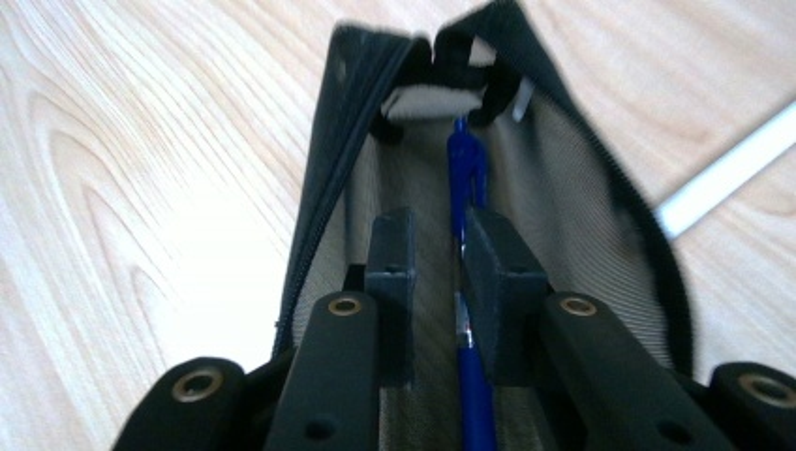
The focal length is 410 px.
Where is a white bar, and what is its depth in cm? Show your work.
Position in the image: (712, 186)
Opposite edges: (721, 156), (742, 183)
Size in pixels = √((742 - 721)² + (183 - 156)²) = 34 px
Physical size ≈ 1.3 cm
Depth = focal length · physical size / size in pixels = 410 · 1.3 / 34 = 15.7 cm
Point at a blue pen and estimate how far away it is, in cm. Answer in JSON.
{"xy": [466, 147], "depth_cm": 17.3}
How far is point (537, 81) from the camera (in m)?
0.10
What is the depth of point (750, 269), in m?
0.15
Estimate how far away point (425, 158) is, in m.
0.18
